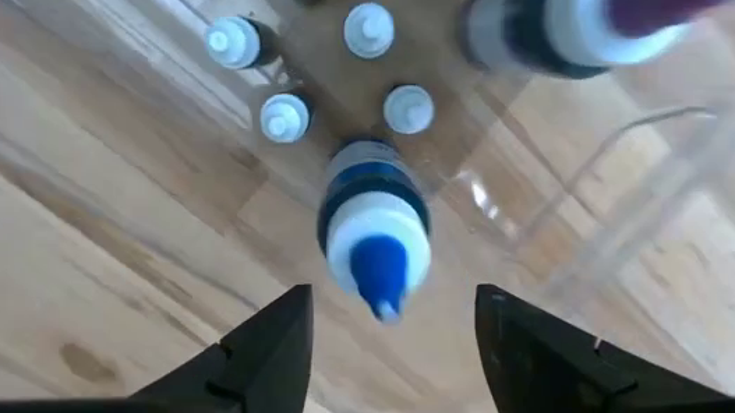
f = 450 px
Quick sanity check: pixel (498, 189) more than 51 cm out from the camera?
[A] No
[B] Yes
A
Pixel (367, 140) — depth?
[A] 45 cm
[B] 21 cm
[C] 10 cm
B
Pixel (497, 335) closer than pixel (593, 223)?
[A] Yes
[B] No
A
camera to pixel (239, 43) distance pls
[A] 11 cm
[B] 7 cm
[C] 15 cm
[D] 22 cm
C
